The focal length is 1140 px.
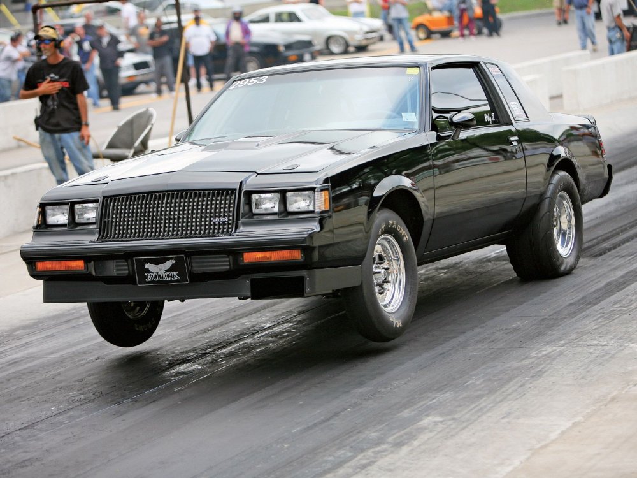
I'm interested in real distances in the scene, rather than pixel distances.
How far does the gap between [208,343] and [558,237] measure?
2805 millimetres

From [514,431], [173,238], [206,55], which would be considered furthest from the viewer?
[206,55]

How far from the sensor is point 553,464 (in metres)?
4.42

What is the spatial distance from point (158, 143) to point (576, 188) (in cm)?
791

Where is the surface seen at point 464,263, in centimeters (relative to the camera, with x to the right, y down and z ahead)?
(118, 20, 919)

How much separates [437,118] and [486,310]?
50.7 inches

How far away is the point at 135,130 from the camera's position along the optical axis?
44.2 ft

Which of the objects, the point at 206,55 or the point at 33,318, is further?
the point at 206,55

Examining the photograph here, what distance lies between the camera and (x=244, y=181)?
596 cm

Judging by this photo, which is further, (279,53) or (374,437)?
(279,53)

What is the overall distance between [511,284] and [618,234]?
204cm

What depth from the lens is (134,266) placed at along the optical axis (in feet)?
19.8

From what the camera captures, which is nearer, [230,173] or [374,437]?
[374,437]

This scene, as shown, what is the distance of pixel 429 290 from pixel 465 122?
1.60m

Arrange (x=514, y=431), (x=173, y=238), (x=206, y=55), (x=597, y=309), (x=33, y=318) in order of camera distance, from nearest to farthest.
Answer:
(x=514, y=431), (x=173, y=238), (x=597, y=309), (x=33, y=318), (x=206, y=55)

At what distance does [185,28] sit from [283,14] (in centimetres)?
1059

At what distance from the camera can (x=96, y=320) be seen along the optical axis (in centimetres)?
693

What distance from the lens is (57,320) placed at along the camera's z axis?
8.52 meters

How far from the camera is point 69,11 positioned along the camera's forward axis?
4106 centimetres

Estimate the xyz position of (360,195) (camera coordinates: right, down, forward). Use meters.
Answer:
(0.22, -0.23, 6.11)

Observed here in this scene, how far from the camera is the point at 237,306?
8.27 metres

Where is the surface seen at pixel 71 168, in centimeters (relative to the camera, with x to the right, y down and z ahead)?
(-306, -87, 1407)

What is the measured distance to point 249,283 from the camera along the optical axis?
5.90 m
